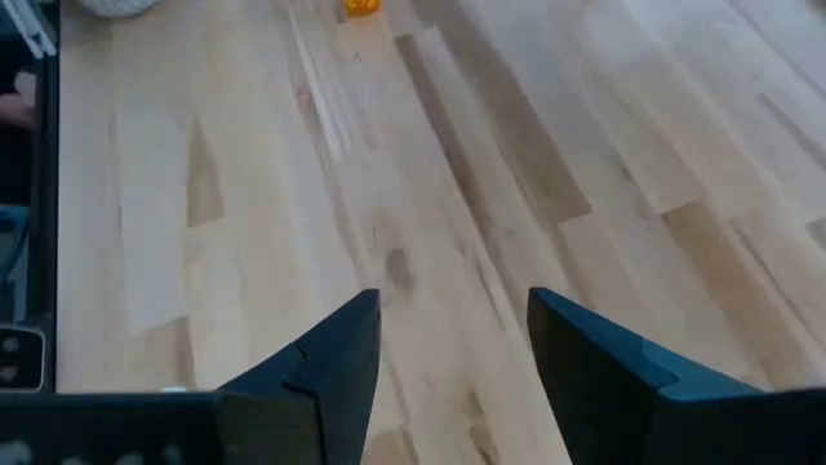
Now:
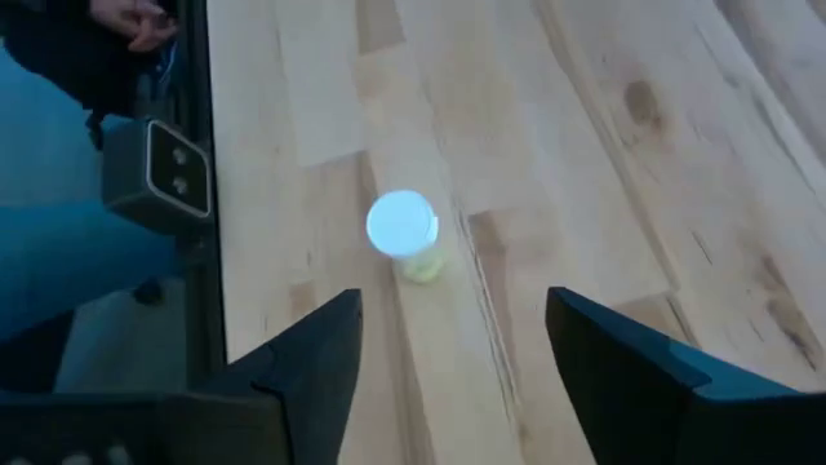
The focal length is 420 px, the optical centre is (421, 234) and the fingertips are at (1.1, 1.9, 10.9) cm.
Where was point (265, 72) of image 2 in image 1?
[107, 242]
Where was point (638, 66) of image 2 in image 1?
[398, 235]
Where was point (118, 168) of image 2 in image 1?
out of view
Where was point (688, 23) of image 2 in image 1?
[436, 200]
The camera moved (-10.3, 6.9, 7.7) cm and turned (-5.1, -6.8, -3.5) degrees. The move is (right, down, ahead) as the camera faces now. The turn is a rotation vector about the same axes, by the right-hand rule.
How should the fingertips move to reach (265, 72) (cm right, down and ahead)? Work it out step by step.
In image 1: (107, 242)
Lens distortion: small
Without the rotation = (107, 242) rotated by (5.1, 6.8, 3.5) degrees = (179, 189)
Parallax in y = 189 - 72 = 117 px
Pixels from centre = 189 - 234 = -45 px
Depth = (focal length * move down - pixels from centre * move ahead) / parallax = (420 * 6.9 - (-45) * 7.7) / 117 = (2898 - (-346.5)) / 117 = 3244.5 / 117 = 27.7 cm
Right of the camera: about -10.5 cm
Down from the camera: about -10.8 cm
Offset = (right, down, depth) - fingertips = (-10.5, -10.8, 27.7) - (1.1, 1.9, 10.9) = (-11.6, -12.7, 16.8) cm
Between the fingers? no
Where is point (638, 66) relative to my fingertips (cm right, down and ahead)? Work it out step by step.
In image 1: (398, 235)
Lens distortion: small
Without the rotation = (398, 235) rotated by (5.1, 6.8, 3.5) degrees = (449, 198)
Parallax in x = 449 - 638 = -189 px
Pixels from centre = 449 - 421 = 28 px
Depth = (focal length * move right - pixels from centre * move ahead) / parallax = (420 * (-10.3) - 28 * 7.7) / (-189) = (-4326 - 215.6) / (-189) = -4541.6 / (-189) = 24.0 cm
Right of the camera: about 12.4 cm
Down from the camera: about -9.8 cm
Offset = (right, down, depth) - fingertips = (12.4, -9.8, 24.0) - (1.1, 1.9, 10.9) = (11.3, -11.7, 13.1) cm
Between the fingers? no
